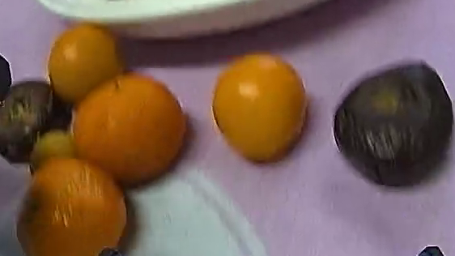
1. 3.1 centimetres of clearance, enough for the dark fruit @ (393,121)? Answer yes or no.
No.
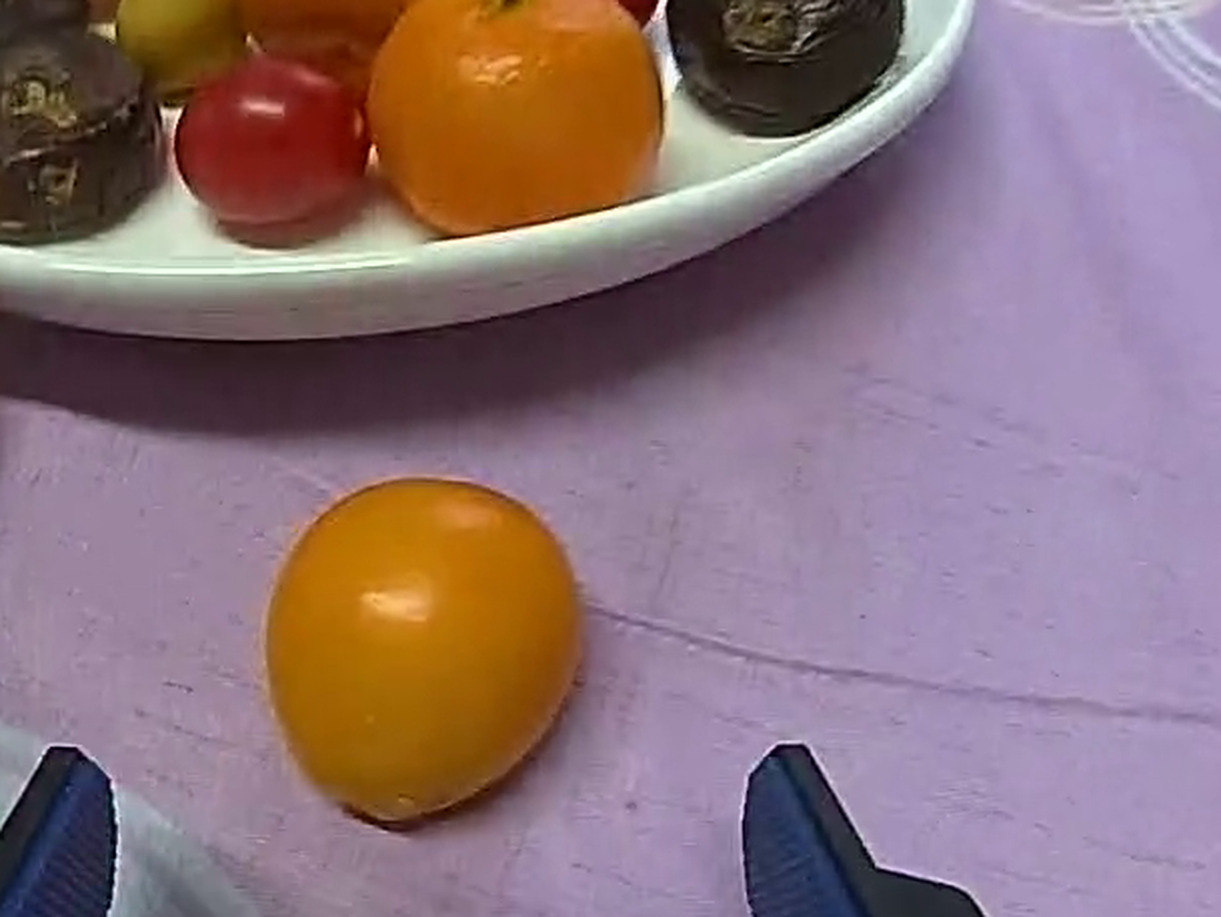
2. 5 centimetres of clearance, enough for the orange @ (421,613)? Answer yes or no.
Yes.
